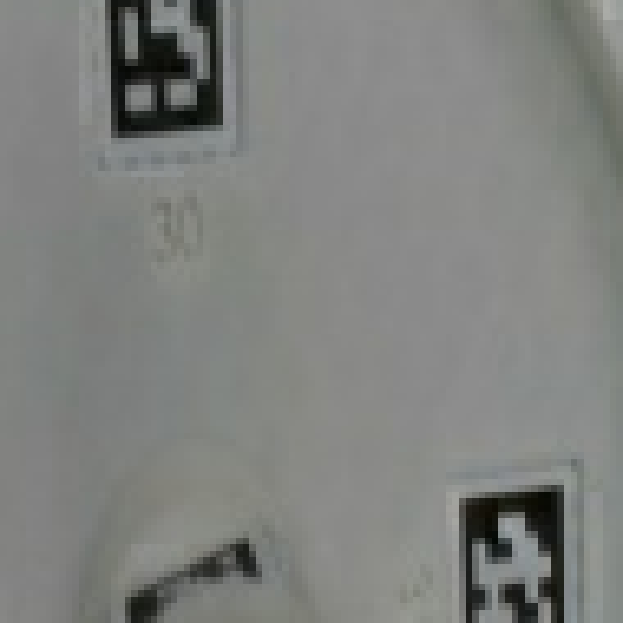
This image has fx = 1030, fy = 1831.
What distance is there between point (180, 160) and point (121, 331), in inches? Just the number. 0.8
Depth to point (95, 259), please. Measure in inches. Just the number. 7.3
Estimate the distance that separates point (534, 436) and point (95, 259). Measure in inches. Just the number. 3.4
